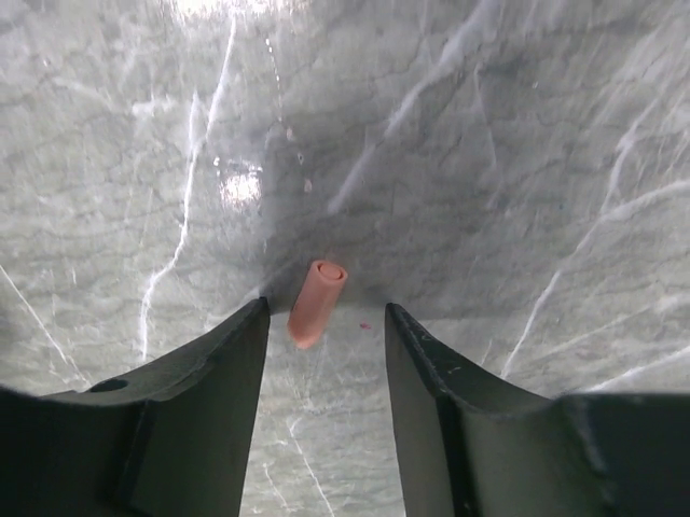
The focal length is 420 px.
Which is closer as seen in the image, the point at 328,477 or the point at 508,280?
the point at 508,280

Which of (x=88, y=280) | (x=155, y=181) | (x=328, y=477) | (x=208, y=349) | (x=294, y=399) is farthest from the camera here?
(x=328, y=477)

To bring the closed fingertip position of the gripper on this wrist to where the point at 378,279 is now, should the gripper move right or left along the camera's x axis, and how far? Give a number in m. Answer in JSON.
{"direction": "right", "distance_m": 0.018}

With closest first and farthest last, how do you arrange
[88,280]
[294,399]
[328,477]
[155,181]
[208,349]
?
[208,349]
[155,181]
[88,280]
[294,399]
[328,477]

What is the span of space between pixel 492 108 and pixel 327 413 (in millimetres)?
137

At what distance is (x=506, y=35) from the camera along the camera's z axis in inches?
4.10

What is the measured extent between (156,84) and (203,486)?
101 millimetres

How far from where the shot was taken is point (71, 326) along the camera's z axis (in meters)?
0.164

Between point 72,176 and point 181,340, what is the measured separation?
71 millimetres

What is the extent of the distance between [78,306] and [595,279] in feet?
0.612

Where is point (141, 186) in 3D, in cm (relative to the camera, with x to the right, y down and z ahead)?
(-6.3, -2.3, 13.1)

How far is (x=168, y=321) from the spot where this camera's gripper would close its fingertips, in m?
0.062

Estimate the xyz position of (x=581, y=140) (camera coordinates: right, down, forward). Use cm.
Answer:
(6.6, -3.4, 11.7)

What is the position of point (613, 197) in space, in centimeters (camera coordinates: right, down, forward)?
(8.1, -1.9, 12.5)

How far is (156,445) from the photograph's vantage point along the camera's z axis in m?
0.063

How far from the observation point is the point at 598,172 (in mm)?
121

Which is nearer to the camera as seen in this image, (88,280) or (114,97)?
(114,97)

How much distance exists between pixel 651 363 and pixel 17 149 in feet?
0.757

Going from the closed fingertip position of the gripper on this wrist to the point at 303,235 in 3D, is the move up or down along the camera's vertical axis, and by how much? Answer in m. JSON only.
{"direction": "up", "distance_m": 0.026}

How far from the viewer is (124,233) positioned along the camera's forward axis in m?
0.140

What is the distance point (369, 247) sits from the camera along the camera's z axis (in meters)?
0.138

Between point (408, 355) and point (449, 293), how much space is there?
0.056 meters

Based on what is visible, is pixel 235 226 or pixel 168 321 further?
pixel 168 321

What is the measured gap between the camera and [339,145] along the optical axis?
0.397ft

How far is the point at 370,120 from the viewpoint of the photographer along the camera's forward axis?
11.7 cm

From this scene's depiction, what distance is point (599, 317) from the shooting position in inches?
5.87

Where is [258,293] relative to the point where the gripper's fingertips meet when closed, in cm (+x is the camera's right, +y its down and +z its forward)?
(-2.5, -0.6, 0.1)
